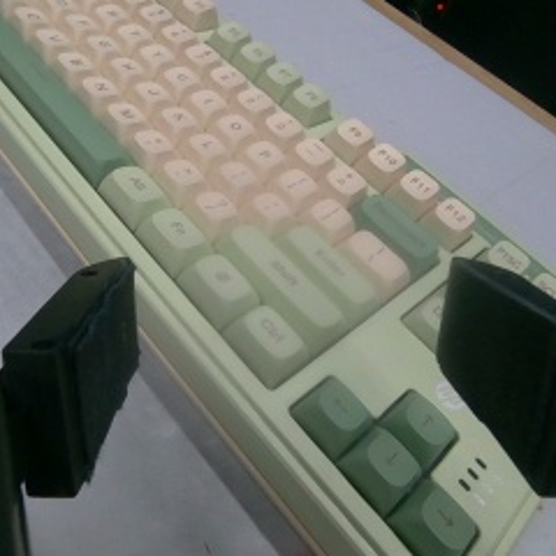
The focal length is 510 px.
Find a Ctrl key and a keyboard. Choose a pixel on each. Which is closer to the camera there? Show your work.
Ctrl key: pixel (262, 337), depth: about 14.9 cm
Keyboard: pixel (200, 170), depth: about 19.4 cm
Depths: 14.9 < 19.4
Closer: Ctrl key
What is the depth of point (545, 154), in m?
0.361
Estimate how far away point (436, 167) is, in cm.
30.3
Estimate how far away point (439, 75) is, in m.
0.399
